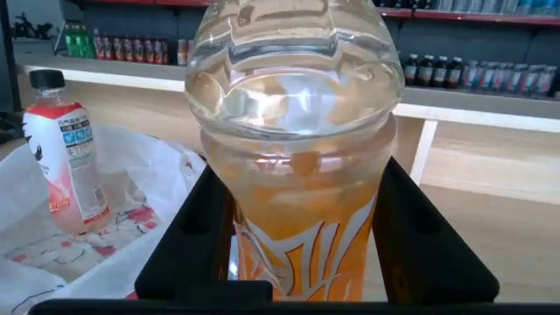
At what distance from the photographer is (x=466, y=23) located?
1567 millimetres

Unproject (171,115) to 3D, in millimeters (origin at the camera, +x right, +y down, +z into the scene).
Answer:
(-230, -95, 622)

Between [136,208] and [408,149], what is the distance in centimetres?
45.5

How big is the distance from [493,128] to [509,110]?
0.195ft

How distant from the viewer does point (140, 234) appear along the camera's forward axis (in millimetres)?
384

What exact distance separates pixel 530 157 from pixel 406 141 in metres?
0.199

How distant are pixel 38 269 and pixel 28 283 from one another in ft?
0.069

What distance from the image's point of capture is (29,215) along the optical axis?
0.379 meters

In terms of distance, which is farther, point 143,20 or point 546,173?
point 143,20

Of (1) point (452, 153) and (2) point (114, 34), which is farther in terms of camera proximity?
(2) point (114, 34)

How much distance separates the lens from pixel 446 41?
1633mm

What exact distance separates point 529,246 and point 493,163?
14.7 cm

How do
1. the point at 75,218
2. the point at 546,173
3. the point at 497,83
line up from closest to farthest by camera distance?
the point at 75,218
the point at 546,173
the point at 497,83

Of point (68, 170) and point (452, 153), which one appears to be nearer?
point (68, 170)

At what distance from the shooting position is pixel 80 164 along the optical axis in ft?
1.103

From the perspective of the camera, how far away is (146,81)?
48.3cm

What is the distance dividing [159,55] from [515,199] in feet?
6.296

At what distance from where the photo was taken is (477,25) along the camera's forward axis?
1.563 meters

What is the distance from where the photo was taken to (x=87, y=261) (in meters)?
0.338

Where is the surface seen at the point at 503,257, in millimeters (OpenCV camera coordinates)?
(304, 132, 380)

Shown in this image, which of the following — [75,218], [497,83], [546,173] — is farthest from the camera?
[497,83]

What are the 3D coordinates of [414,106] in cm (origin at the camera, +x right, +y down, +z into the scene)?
(19.6, -7.5, 40.6)

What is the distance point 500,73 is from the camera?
154.7 centimetres
